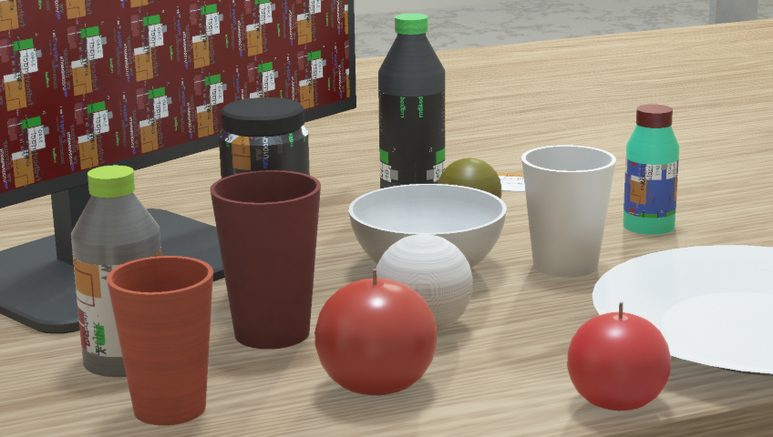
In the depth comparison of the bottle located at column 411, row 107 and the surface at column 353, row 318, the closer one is the surface at column 353, row 318.
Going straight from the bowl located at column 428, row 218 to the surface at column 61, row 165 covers 0.302 m.
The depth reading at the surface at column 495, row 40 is 5.266 m.
